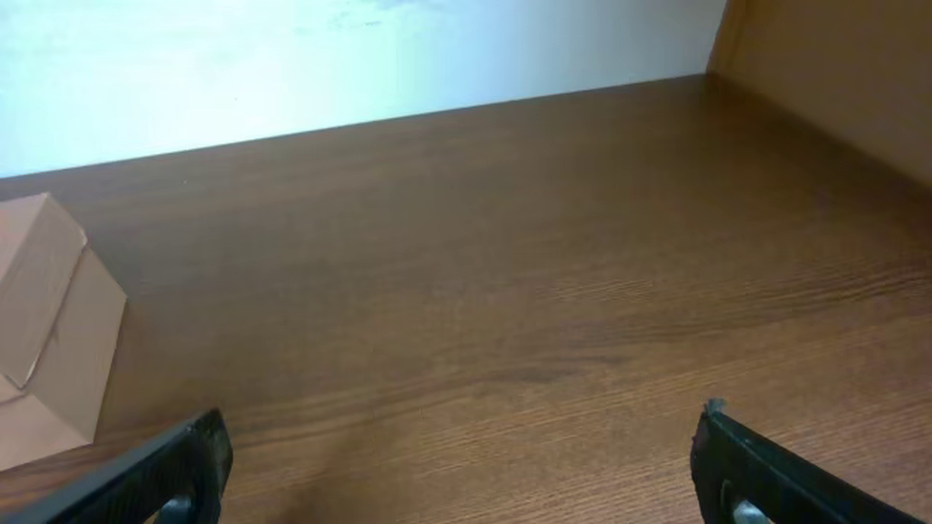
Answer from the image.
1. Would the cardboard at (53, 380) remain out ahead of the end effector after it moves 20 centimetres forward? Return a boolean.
false
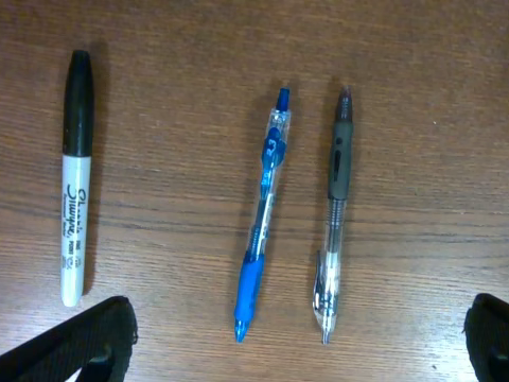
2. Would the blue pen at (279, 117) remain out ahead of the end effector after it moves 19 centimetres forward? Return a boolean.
false
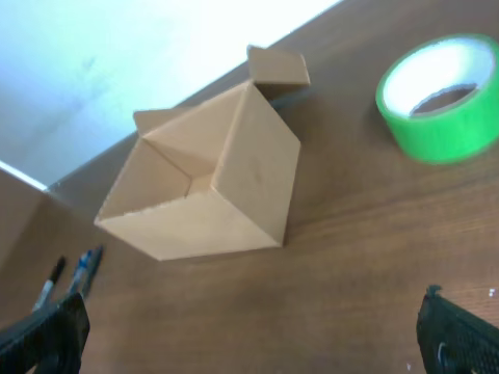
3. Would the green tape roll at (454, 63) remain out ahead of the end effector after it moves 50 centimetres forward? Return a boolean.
false
